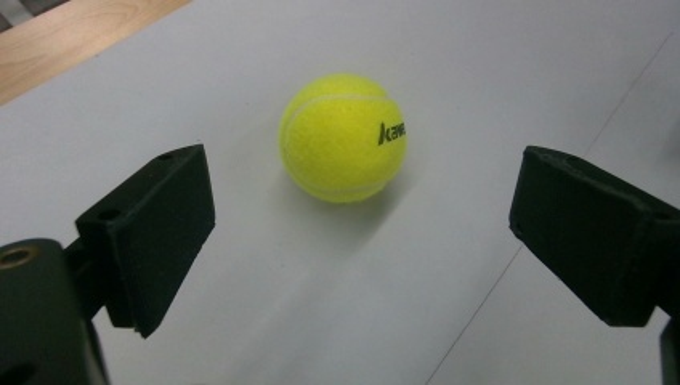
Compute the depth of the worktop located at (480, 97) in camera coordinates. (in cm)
24.7

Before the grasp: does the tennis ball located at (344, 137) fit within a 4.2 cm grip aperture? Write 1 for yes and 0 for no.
0

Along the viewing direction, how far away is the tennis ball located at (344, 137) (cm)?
15.3

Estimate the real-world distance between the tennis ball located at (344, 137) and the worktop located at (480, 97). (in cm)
14.2

